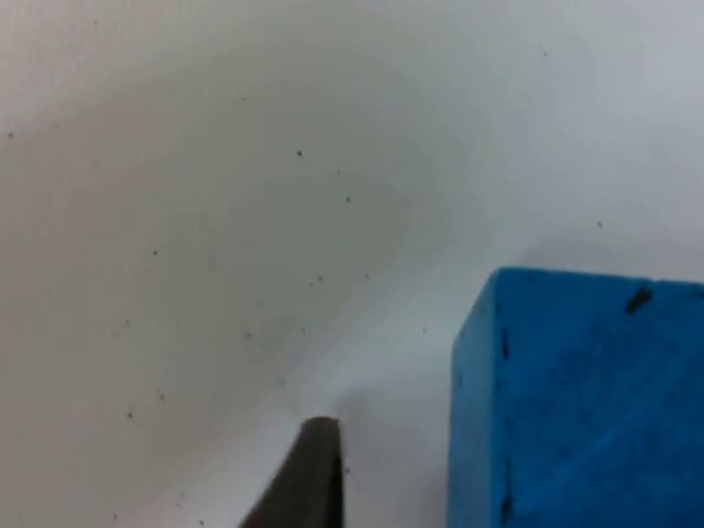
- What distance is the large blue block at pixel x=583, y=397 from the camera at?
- Depth: 3.5 inches.
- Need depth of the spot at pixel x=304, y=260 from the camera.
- Maybe 6.1 inches.
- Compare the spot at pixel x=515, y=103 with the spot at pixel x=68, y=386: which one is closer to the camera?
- That's the spot at pixel x=68, y=386.
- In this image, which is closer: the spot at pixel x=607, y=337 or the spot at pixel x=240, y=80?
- The spot at pixel x=607, y=337 is in front.
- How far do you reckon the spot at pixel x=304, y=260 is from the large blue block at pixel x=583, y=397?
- roughly 3.1 inches
